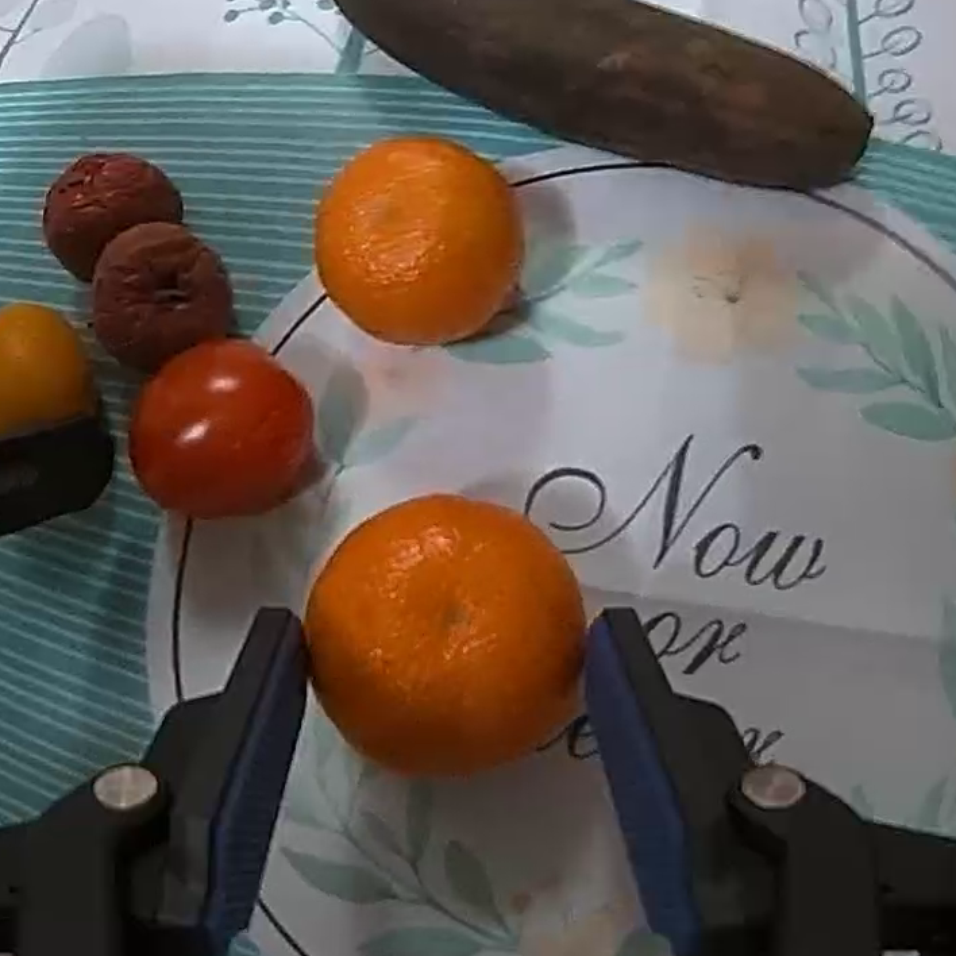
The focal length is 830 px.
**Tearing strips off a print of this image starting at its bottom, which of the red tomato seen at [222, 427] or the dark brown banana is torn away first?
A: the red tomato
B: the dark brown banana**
A

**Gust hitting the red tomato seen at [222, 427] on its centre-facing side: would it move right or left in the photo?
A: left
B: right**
A

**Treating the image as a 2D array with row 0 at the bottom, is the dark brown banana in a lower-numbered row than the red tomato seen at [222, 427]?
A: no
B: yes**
A

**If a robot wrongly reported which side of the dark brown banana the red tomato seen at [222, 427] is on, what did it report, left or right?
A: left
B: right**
B

